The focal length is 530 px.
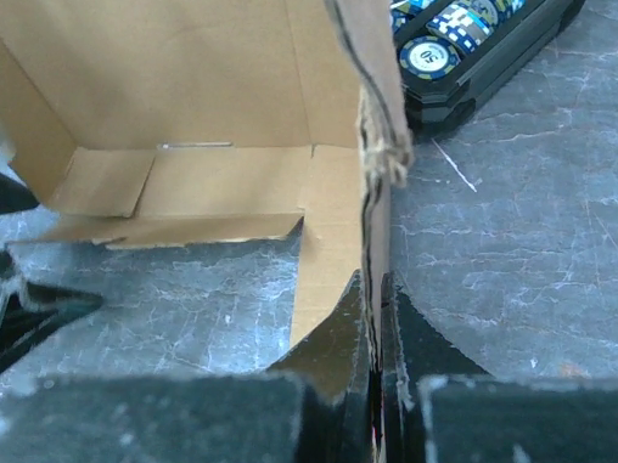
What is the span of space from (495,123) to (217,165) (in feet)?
0.69

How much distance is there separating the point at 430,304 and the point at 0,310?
0.22 m

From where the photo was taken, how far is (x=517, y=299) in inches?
12.33

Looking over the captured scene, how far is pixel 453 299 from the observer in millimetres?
322

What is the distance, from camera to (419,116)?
344mm

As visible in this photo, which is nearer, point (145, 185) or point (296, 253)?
point (296, 253)

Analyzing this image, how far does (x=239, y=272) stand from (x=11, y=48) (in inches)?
7.56

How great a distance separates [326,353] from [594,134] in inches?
13.80

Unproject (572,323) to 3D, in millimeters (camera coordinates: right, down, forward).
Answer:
(159, 56, 299)

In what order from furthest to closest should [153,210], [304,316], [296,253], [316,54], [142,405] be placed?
[153,210] → [296,253] → [304,316] → [316,54] → [142,405]

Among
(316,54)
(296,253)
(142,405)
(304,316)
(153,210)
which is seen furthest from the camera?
(153,210)

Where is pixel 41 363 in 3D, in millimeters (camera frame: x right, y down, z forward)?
(-167, 84, 360)

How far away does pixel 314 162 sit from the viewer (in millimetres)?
383

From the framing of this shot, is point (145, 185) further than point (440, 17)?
Yes

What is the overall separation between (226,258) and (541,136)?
24.2 cm

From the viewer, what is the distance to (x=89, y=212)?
15.63 inches

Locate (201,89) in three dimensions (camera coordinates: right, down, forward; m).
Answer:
(-0.068, -0.093, 0.353)

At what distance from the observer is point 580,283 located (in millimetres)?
309

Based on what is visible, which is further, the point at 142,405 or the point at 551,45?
the point at 551,45

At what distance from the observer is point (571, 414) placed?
0.03 metres

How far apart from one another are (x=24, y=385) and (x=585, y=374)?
342 millimetres

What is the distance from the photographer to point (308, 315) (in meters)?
0.33

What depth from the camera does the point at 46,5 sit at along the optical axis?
0.31 metres
